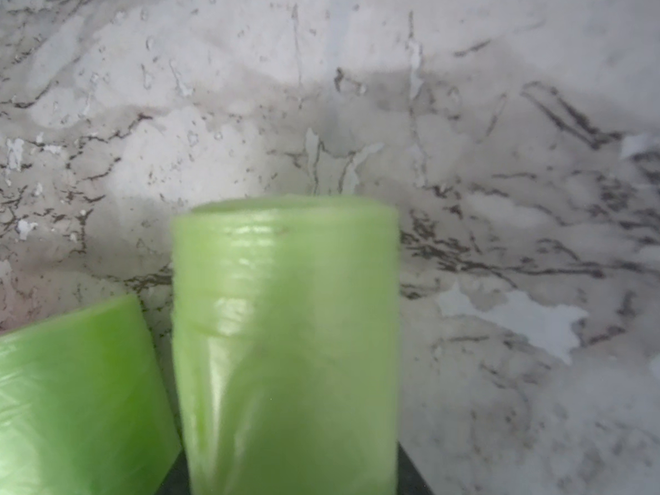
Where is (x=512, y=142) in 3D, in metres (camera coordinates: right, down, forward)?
(0.043, -0.024, 0.097)

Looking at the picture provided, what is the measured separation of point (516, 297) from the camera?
99 mm

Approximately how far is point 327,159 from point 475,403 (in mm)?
72

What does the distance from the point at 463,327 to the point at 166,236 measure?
90 mm

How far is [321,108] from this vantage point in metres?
0.103

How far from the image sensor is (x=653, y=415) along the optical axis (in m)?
0.097

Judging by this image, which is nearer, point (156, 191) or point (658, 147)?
point (658, 147)

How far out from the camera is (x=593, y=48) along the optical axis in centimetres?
9.2

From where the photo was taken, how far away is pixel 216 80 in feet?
0.351

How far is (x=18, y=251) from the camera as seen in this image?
12.4cm

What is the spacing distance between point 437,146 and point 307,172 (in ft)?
0.112

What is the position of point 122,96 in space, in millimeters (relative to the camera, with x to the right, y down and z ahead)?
(-67, -45, 112)

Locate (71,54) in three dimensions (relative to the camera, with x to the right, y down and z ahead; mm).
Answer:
(-87, -60, 114)

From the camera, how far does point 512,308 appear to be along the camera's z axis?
10.0 cm

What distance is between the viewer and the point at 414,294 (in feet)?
0.339

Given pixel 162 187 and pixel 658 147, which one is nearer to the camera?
pixel 658 147

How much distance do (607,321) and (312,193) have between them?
76mm

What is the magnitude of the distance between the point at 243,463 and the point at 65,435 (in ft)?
0.161

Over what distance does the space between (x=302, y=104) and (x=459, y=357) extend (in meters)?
0.076

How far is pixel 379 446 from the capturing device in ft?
0.229
